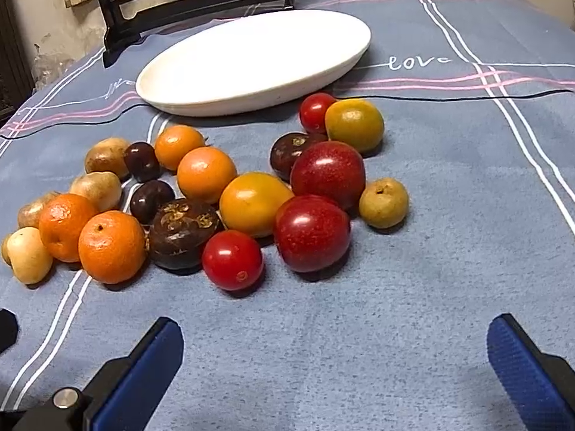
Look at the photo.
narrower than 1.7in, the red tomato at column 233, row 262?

yes

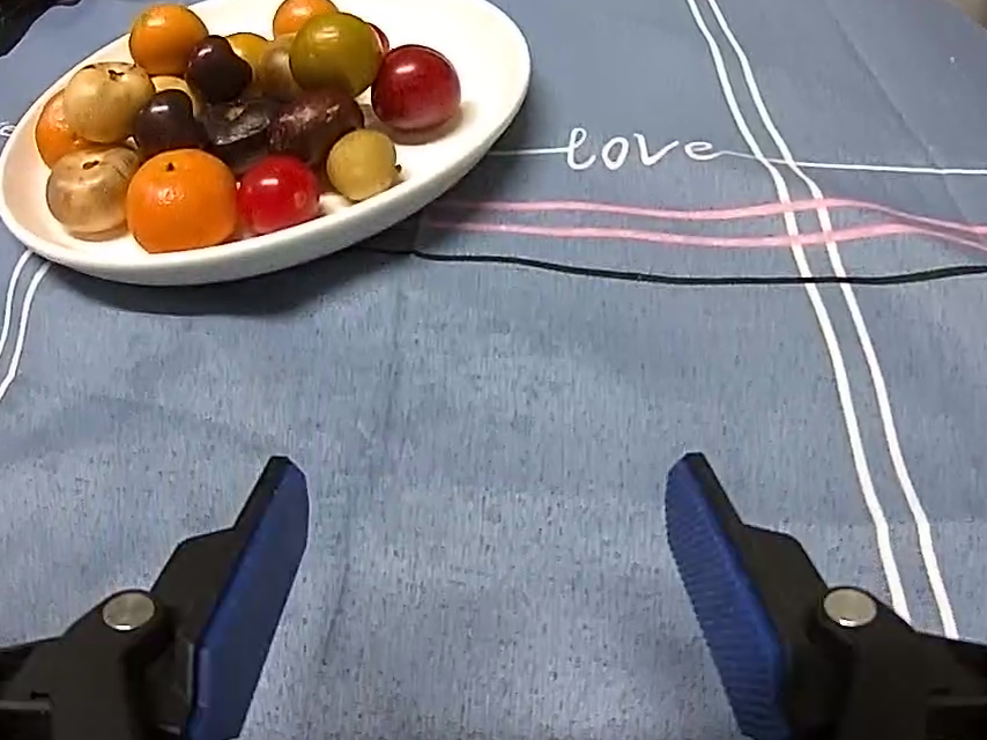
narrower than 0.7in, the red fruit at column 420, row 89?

no

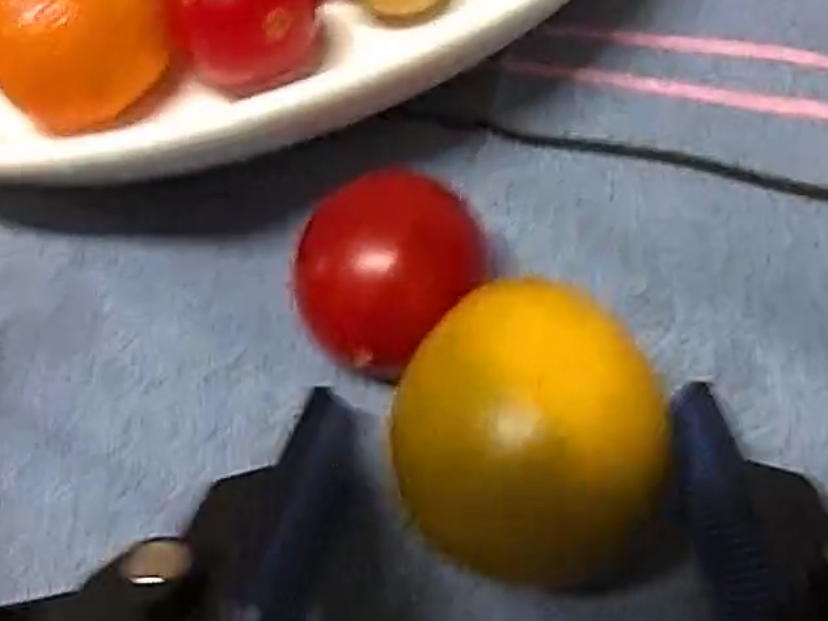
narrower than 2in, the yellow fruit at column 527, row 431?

yes

